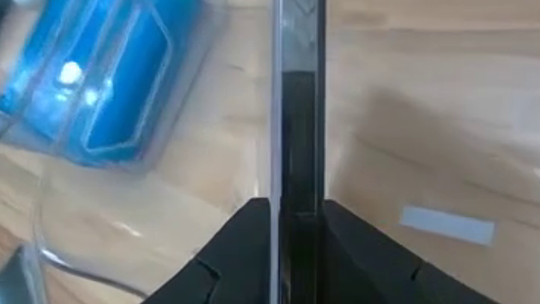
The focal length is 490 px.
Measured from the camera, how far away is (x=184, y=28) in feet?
1.162

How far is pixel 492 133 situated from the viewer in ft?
0.714

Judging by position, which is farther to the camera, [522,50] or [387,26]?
[387,26]

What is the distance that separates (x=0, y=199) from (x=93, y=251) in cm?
16.3

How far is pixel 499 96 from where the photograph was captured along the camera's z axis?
0.221 meters

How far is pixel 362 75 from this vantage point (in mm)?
265

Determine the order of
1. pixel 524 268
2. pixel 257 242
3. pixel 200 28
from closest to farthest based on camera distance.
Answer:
pixel 257 242, pixel 524 268, pixel 200 28

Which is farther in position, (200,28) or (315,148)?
(200,28)

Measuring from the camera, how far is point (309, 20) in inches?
3.43

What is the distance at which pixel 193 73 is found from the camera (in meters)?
0.345

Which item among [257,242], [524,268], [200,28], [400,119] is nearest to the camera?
[257,242]

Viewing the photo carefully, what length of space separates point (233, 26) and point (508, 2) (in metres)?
0.174

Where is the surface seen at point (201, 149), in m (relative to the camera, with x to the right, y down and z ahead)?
(-0.045, -0.002, 0.317)

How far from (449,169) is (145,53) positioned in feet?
0.699

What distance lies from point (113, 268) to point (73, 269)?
4.5 cm

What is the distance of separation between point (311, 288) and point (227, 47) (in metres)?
0.263

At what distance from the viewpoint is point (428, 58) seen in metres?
0.246

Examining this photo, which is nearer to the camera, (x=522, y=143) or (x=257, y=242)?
(x=257, y=242)

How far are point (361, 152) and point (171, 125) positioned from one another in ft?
0.483

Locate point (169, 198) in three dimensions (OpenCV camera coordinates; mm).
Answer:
(-65, 30, 319)

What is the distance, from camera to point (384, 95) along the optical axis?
0.254 meters

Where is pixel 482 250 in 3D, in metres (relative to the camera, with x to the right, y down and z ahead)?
(0.086, 0.039, 0.205)

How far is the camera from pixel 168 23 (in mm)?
343
